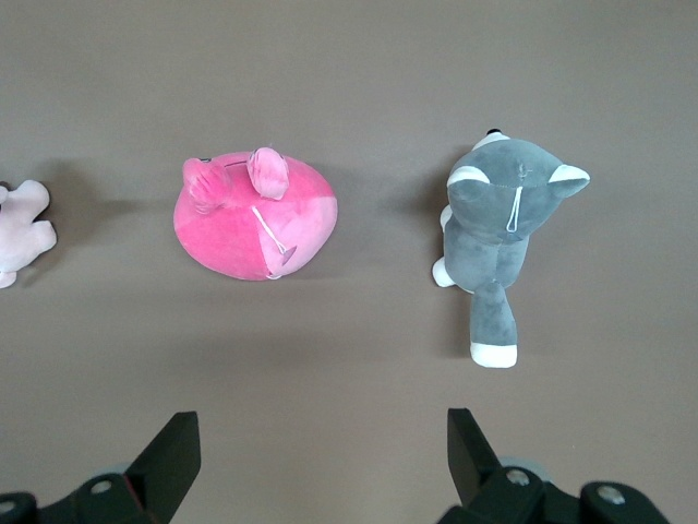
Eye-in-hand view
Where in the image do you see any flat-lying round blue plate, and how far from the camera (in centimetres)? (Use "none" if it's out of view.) none
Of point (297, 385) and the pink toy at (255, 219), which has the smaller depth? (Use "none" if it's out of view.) pink toy at (255, 219)
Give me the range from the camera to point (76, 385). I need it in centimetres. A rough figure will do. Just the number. 60
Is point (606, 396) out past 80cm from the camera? No.
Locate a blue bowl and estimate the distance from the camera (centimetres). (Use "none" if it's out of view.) none
